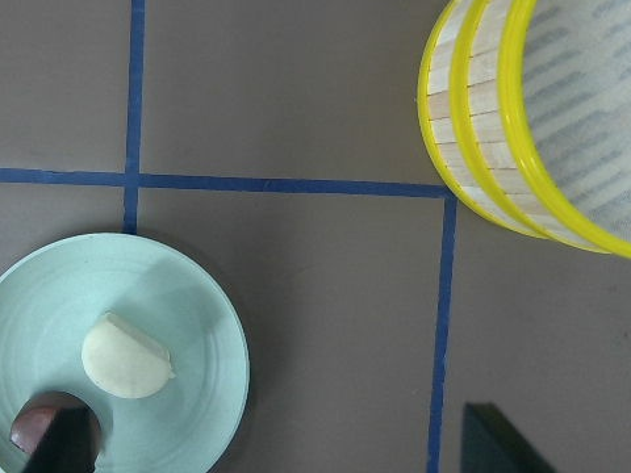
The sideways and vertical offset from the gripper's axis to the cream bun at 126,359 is 79 mm to the left and 76 mm down.
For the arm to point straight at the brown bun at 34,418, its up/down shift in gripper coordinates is 115 mm down.
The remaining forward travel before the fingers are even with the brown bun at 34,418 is 241 mm.
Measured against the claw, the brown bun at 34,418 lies left.
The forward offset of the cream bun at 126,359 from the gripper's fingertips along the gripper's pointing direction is 247 mm.
